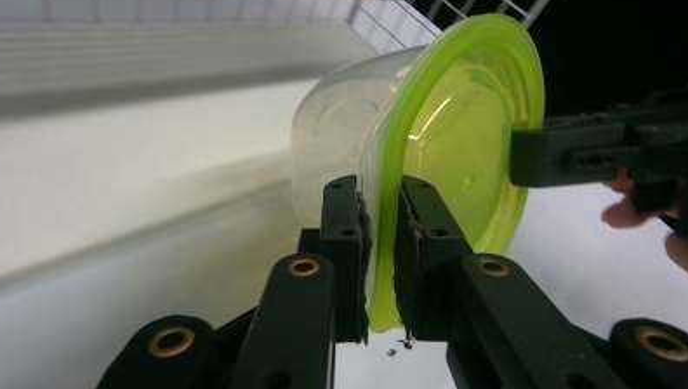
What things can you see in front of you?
I can see a clear plastic container with a lime-green lid, black gripper jaws, white wire mesh, and part of a person's hand.
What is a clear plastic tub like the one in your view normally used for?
It is normally used for storing food or other small items.
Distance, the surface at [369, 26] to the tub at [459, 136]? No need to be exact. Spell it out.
Twenty-eight centimetres
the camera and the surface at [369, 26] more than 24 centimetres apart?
Yep
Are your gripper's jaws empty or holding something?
They are holding the rim of a plastic tub and its lid.
